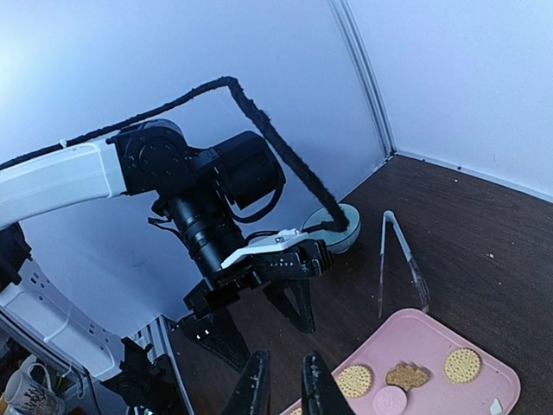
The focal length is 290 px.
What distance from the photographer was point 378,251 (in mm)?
508

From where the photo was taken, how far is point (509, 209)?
42.7cm

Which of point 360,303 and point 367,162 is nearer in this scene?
point 360,303

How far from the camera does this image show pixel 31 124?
1.221ft

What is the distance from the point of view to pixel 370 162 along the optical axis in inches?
29.69

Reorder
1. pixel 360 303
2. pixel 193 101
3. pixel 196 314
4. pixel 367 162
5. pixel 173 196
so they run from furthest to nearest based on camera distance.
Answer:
pixel 367 162 > pixel 193 101 > pixel 360 303 > pixel 173 196 > pixel 196 314

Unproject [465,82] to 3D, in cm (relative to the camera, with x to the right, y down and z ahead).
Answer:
(35.3, -23.4, 45.1)

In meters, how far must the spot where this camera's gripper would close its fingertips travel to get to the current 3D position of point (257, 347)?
0.406

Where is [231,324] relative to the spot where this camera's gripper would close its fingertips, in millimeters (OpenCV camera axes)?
(-43, 45, 136)

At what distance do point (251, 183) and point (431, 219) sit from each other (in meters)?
0.383

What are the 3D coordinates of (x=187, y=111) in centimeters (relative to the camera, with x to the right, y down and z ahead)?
(-17.3, -17.3, 51.1)

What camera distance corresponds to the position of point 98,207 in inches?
18.90

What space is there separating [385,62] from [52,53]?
0.682 metres

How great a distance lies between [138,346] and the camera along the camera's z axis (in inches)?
15.70

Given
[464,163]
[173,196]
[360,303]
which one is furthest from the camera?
[464,163]

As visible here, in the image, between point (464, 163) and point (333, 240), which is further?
point (464, 163)

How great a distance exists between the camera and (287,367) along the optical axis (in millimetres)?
78

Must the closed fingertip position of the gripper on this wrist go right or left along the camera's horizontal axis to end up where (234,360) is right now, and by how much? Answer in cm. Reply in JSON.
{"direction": "left", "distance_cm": 4.1}

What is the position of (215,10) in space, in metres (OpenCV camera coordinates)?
(-0.123, -0.366, 0.461)

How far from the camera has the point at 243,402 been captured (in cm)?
6.2

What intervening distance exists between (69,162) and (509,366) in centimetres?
53.8

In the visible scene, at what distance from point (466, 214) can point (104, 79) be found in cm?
69.5

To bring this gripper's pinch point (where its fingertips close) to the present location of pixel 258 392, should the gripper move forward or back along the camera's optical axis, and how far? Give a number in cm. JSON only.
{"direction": "back", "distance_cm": 2.5}

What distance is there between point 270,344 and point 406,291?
23.7 centimetres

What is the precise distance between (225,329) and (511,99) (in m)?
0.561

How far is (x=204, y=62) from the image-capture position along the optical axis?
489 millimetres
